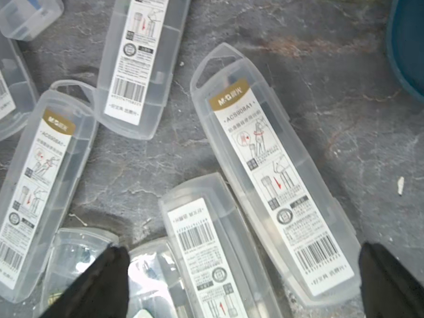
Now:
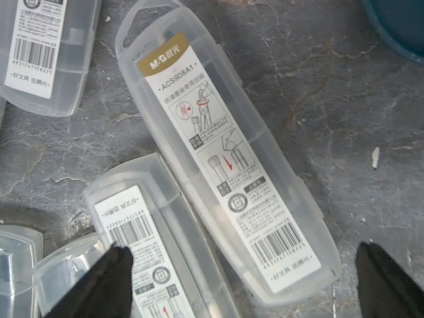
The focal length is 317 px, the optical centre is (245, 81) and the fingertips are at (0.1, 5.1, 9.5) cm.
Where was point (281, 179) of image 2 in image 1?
[320, 199]
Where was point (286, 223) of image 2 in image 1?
[325, 235]
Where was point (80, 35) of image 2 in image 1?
[163, 77]
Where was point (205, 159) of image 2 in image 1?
[259, 179]
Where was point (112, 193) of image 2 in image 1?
[182, 203]
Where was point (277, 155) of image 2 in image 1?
[317, 179]
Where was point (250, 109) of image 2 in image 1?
[295, 140]
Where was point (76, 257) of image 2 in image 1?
[147, 256]
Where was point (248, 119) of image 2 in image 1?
[294, 148]
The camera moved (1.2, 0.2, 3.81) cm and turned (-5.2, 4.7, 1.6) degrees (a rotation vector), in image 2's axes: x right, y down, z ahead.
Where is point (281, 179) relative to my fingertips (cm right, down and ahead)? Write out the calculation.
Same point in image 1: (320, 199)
Lens distortion: small, but non-square pixels can throw off triangulation
Estimated depth ≈ 13.9 cm
Right of the camera ≈ 1.6 cm
Down from the camera ≈ 4.0 cm
From the fingertips = (right, down, depth) - fingertips = (1.6, 4.0, 13.9) - (0.1, 5.1, 9.5) = (1.5, -1.1, 4.4) cm
Between the fingers? no
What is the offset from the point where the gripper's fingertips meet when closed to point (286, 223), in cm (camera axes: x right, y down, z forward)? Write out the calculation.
Same point in image 1: (325, 235)
Lens distortion: small, but non-square pixels can throw off triangulation
Estimated depth ≈ 13.7 cm
Right of the camera ≈ 1.8 cm
Down from the camera ≈ 5.7 cm
From the fingertips = (right, down, depth) - fingertips = (1.8, 5.7, 13.7) - (0.1, 5.1, 9.5) = (1.7, 0.6, 4.2) cm
Between the fingers? no
